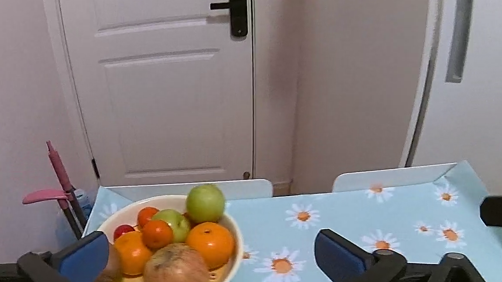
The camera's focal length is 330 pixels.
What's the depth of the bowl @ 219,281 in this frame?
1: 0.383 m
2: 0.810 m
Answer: 1
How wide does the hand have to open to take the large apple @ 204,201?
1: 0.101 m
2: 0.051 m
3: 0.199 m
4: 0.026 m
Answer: 2
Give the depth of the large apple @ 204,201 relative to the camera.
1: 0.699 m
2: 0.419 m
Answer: 2
